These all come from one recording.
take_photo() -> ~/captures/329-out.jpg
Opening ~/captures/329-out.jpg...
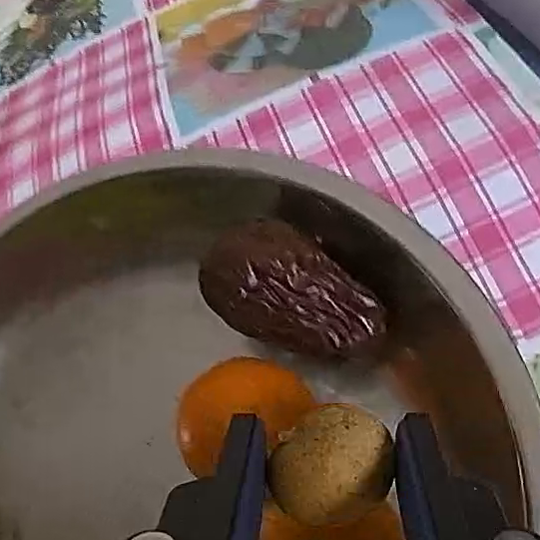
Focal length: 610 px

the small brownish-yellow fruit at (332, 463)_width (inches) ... 0.9
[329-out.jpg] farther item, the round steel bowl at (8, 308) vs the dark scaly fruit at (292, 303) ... round steel bowl
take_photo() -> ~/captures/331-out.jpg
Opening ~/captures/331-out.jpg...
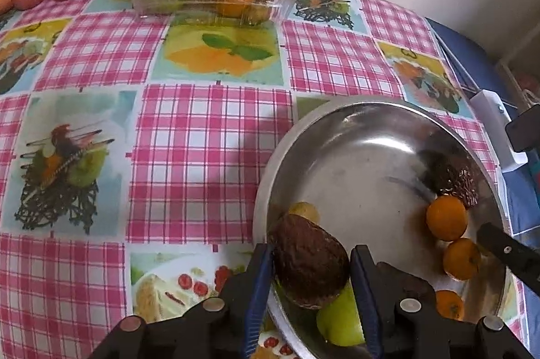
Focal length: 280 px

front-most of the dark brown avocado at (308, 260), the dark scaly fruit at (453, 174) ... dark brown avocado
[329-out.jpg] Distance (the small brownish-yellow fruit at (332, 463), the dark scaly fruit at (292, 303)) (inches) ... 2.6
